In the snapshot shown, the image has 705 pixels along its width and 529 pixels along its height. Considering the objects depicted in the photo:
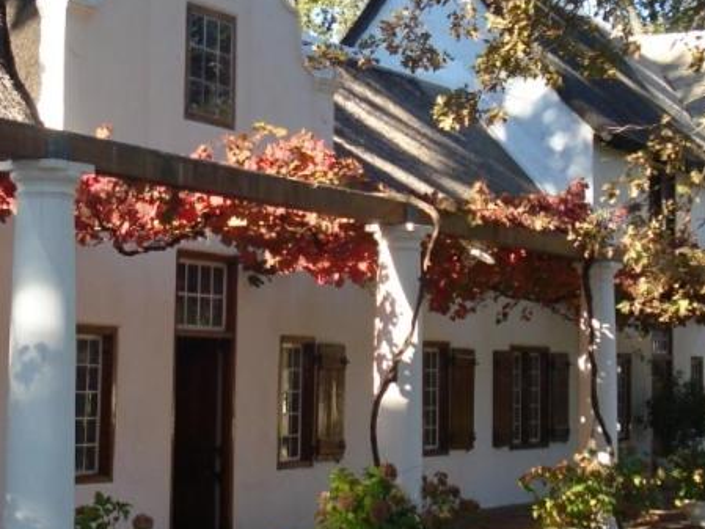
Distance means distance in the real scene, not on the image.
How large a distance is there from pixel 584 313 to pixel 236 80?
12.6 ft

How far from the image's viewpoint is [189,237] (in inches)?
475

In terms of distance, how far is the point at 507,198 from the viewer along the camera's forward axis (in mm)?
13953

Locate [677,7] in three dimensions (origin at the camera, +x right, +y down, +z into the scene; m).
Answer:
(2.34, -1.86, 12.02)

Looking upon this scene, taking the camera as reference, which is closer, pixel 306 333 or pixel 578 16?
pixel 578 16

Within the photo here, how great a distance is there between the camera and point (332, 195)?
1097 cm

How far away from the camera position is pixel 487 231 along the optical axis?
12.9 meters

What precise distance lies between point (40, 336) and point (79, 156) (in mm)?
965

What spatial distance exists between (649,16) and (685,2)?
0.40 metres

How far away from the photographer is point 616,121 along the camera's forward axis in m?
23.4

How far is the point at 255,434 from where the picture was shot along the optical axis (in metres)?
14.9

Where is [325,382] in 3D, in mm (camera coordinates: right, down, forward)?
(-262, 1144, 15984)

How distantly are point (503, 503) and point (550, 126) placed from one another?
539cm

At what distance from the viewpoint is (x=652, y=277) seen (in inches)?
560

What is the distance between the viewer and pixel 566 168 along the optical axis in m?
22.5

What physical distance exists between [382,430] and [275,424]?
10.4 ft

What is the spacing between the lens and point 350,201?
36.8 ft

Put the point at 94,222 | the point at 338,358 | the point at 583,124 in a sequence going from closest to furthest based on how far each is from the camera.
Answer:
1. the point at 94,222
2. the point at 338,358
3. the point at 583,124

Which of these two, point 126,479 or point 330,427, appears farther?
point 330,427

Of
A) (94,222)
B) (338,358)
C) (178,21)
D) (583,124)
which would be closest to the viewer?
(94,222)

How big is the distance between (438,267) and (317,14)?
98.1 ft

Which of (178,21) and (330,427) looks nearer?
(178,21)

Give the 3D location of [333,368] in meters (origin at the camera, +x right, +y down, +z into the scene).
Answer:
(-0.19, 1.01, 15.99)
